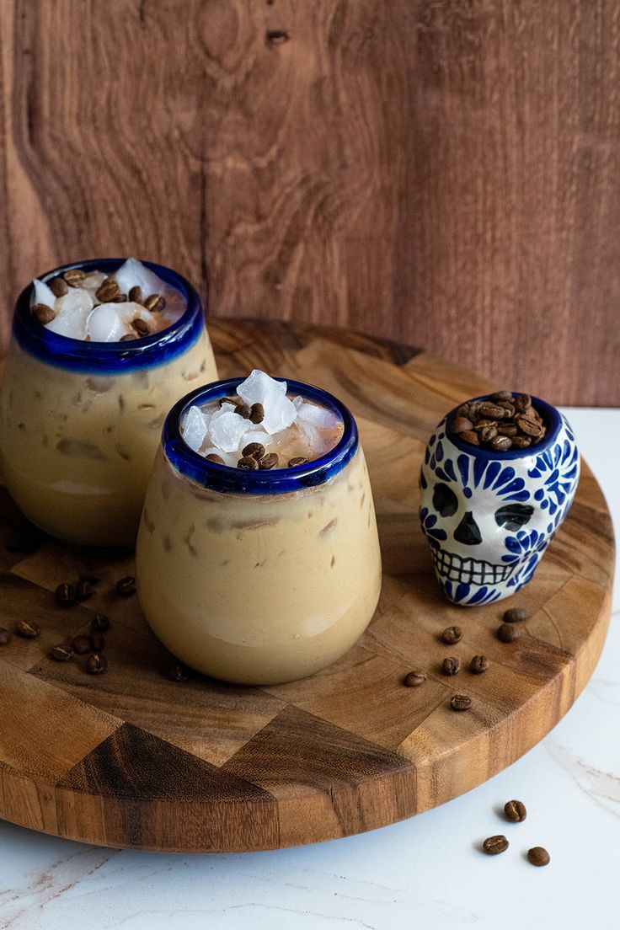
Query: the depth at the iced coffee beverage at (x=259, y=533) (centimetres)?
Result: about 66.3 cm
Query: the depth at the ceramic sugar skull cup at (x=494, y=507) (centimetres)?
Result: about 71.4 cm
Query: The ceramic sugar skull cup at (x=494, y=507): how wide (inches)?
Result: about 2.3 in
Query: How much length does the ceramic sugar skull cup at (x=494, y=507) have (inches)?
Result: about 3.3 in
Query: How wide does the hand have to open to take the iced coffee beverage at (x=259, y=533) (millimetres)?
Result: about 88 mm
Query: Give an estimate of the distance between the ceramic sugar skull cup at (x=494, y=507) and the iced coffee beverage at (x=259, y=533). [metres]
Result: about 0.104 m
